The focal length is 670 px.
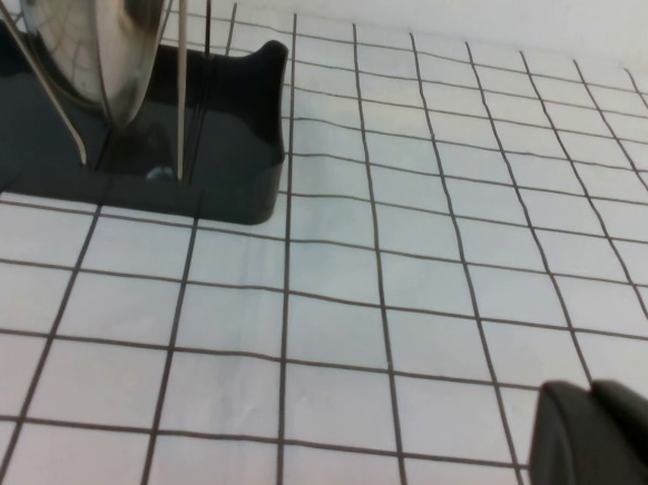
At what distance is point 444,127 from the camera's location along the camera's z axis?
1.611 ft

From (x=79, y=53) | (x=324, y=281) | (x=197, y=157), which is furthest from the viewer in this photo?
(x=197, y=157)

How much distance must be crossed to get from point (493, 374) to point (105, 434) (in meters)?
0.179

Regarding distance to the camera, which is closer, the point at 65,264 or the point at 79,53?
the point at 79,53

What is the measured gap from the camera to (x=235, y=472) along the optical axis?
0.263 m

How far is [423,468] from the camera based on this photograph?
28.1 centimetres

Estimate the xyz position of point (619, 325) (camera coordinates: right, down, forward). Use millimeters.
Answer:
(161, 45, 372)

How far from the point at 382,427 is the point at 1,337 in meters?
0.166

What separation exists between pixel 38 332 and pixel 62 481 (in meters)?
0.071

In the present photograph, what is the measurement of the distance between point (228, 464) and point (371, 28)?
42.6 centimetres

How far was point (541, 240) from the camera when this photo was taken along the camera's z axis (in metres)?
0.414

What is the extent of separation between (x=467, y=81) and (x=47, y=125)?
1.053 feet

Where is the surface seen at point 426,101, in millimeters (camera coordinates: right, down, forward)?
(78, -106, 513)

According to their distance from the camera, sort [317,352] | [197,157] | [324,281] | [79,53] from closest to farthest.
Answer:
[79,53]
[317,352]
[324,281]
[197,157]

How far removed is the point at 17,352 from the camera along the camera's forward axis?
28.2 centimetres

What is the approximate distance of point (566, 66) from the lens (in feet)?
1.986

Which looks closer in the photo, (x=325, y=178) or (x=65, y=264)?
(x=65, y=264)

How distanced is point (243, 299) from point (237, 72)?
0.190 metres

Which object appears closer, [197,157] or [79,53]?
[79,53]

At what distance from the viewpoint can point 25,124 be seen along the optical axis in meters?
0.396

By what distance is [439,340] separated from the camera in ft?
1.101

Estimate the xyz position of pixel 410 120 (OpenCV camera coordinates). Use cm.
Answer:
(6.2, -8.8, 48.8)

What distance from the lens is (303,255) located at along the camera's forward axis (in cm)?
36.0
